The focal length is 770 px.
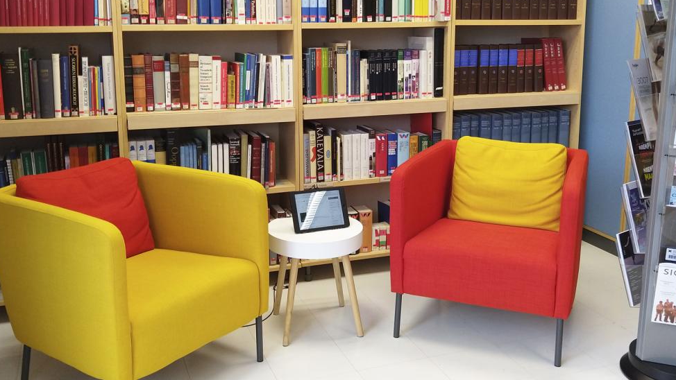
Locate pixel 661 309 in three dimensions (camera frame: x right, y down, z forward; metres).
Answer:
(1.13, 0.42, 2.67)

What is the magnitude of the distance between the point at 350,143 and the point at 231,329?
4.44ft

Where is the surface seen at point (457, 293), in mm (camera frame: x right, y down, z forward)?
(469, 407, 2997)

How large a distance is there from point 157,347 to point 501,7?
8.27ft

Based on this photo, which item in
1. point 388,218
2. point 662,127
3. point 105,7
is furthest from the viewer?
point 388,218

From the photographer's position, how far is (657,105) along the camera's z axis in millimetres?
2697

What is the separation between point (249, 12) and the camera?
350 cm

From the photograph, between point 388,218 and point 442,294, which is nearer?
point 442,294

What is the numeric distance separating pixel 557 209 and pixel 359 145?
3.45 ft

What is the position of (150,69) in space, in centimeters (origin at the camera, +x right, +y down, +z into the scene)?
(-82, -53, 338)

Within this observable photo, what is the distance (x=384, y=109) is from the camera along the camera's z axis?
3773mm

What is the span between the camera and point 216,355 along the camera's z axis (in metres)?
3.01

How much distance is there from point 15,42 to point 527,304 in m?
2.49

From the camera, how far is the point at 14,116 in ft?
10.5

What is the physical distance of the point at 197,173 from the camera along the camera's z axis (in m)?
2.90

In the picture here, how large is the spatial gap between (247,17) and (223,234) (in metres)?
1.14

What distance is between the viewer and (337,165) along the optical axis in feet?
12.5

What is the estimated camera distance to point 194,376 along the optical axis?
112 inches

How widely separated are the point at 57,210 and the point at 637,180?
6.49 feet

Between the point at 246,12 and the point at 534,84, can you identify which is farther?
the point at 534,84

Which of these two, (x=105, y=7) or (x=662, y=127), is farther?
(x=105, y=7)

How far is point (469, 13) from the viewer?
12.7ft

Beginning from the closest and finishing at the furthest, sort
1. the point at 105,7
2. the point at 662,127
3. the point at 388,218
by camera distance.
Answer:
the point at 662,127, the point at 105,7, the point at 388,218
